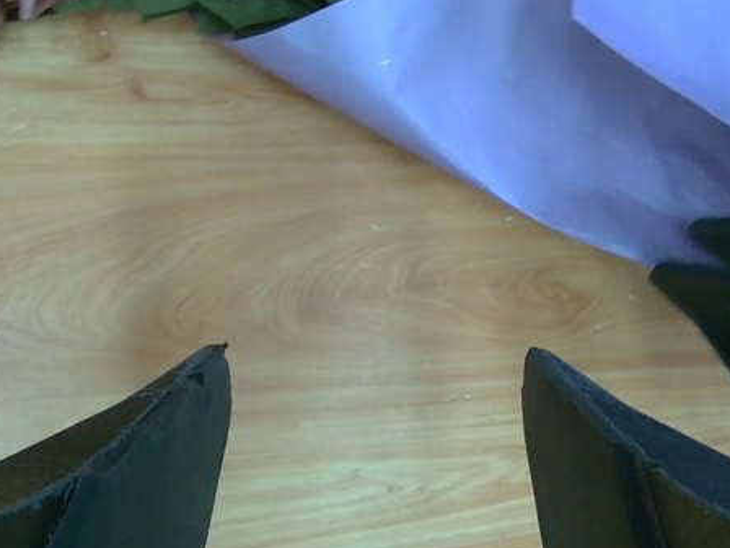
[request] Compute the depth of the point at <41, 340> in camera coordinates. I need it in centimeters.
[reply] 27.4 cm
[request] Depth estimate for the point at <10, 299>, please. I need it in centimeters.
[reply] 27.2 cm
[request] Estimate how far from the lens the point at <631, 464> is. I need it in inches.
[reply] 3.4 in
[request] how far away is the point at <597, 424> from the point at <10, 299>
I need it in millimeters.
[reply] 242 mm
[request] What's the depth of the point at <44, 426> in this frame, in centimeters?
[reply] 27.3 cm
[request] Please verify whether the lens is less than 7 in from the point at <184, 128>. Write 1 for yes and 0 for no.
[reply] 0
